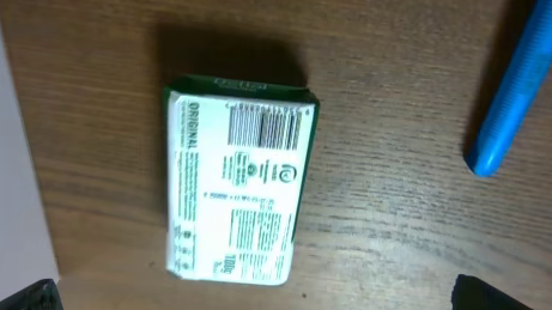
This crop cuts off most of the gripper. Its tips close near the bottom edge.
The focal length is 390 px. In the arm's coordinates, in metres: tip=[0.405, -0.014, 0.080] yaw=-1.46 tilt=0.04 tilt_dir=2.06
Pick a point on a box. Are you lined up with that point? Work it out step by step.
Box: pixel (241, 122)
Going straight down, the gripper lands at: (253, 183)
Error right in the image ≈ -0.004 m
Error up in the image ≈ 0.025 m
Image right, in the arm's axes = (cos(yaw), sin(yaw)) = (cos(-1.46), sin(-1.46)) = (0.111, -0.994)
Image up, in the arm's axes = (-sin(yaw), cos(yaw)) = (0.994, 0.111)
Move = error right * image right + error up * image up = -0.004 * (0.111, -0.994) + 0.025 * (0.994, 0.111) = (0.024, 0.007) m
Target = tip + move = (0.405, -0.014) + (0.024, 0.007) = (0.429, -0.007) m
Length of the move = sqrt(0.024^2 + 0.007^2) = 0.025 m
Lined up (within 0.02 m)? 0.025 >= 0.02, so no
